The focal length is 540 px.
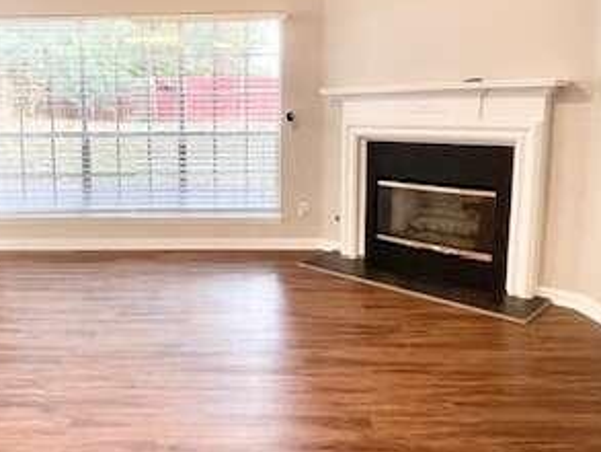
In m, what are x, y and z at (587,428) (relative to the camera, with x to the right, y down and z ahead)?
(1.13, 0.79, 2.46)

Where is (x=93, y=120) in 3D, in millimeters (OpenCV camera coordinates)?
(-1899, -972, 4675)

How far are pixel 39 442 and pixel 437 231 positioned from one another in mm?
3072

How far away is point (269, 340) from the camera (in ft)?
10.3

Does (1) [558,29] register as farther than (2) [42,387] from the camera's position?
Yes

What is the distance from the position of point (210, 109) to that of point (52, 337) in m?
2.49

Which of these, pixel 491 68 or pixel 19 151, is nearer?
pixel 491 68

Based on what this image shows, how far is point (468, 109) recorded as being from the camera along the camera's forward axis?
3771 millimetres

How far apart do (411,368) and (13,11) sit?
4.26 meters

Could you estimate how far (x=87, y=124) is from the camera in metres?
4.69

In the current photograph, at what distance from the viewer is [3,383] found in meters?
2.54

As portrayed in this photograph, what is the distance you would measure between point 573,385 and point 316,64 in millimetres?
3101

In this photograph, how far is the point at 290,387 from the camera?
264cm

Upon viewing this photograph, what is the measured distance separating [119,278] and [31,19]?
2.43 meters

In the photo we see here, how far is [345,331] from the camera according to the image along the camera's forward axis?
329 cm

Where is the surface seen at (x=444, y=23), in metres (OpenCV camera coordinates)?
(1.00, -1.47, 3.94)

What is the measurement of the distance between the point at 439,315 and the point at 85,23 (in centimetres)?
372

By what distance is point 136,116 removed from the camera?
4.72 m

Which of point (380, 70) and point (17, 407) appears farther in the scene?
point (380, 70)

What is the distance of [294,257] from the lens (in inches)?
188

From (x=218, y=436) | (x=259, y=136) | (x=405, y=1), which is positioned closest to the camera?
(x=218, y=436)

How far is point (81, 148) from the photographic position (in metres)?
4.75

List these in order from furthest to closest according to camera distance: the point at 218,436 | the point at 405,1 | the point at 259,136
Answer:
the point at 259,136 → the point at 405,1 → the point at 218,436
